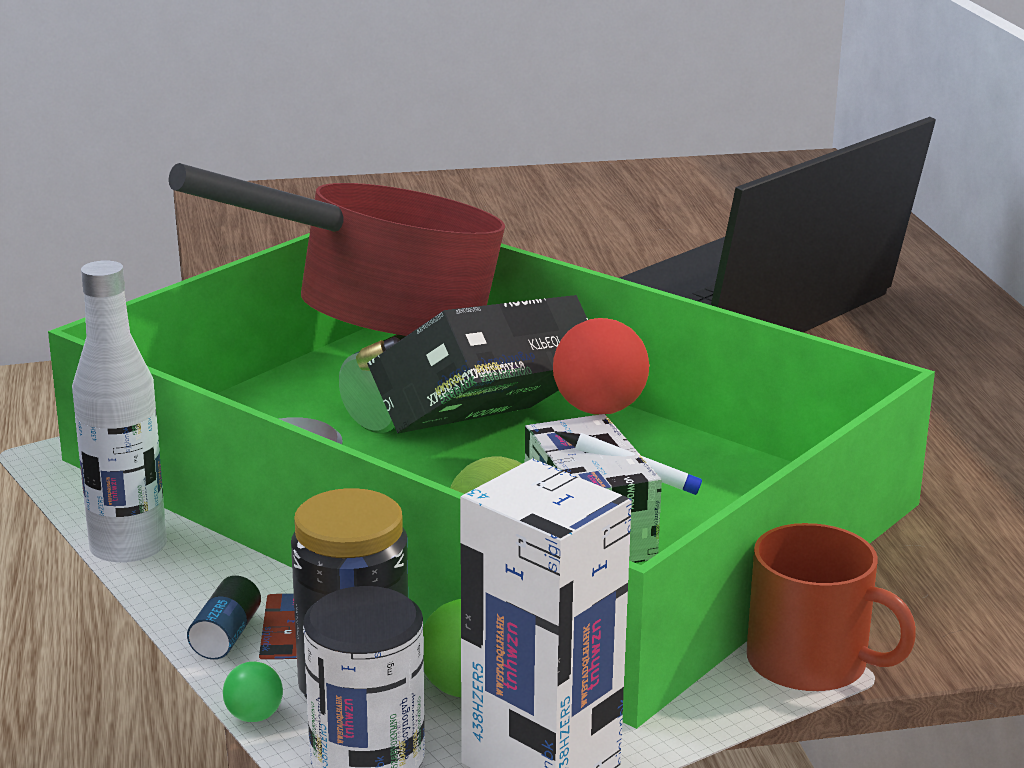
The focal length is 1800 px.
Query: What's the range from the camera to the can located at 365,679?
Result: 109.3 cm
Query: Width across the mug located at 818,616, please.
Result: 11.0 cm
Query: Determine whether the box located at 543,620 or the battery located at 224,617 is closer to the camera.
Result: the box
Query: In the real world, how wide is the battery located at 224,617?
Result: 3.2 cm
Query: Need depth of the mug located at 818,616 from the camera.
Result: 121.0 cm
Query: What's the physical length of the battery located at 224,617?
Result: 6.7 cm
